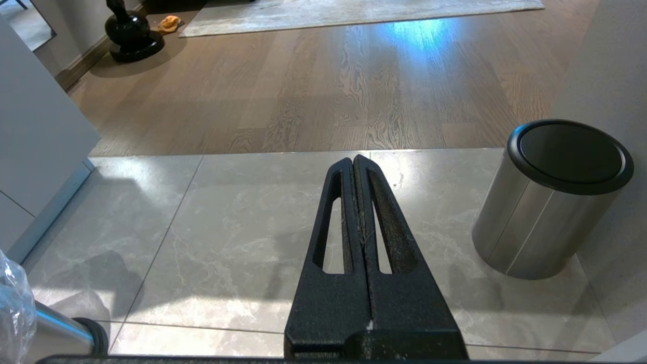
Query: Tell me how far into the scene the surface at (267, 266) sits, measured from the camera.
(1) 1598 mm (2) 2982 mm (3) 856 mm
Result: (3)
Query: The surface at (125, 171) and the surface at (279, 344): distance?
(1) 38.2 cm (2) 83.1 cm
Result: (2)
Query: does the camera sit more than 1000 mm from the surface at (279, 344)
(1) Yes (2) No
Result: (2)
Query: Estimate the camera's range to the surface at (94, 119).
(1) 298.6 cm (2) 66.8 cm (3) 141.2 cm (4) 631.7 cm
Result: (3)
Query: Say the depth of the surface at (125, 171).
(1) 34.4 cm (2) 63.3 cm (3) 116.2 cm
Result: (3)
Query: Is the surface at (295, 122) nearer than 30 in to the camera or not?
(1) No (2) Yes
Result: (1)
